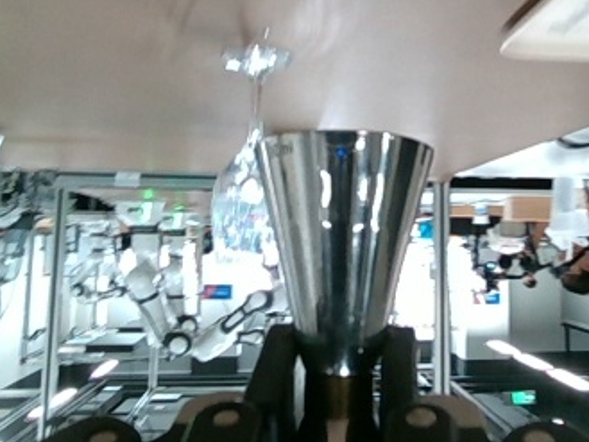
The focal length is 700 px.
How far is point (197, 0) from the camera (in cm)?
51.6
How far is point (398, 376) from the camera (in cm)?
13.5
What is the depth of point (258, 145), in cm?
15.2
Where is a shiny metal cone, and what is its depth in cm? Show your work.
Position in the image: (344, 188)
Edges: (344, 131), (344, 374)
Size in the image = 374 − 131 = 243 px
True size ≈ 4.9 cm
Distance from the camera = focal length × true size ÷ size in the image = 700 × 4.9 ÷ 243 = 14.1 cm
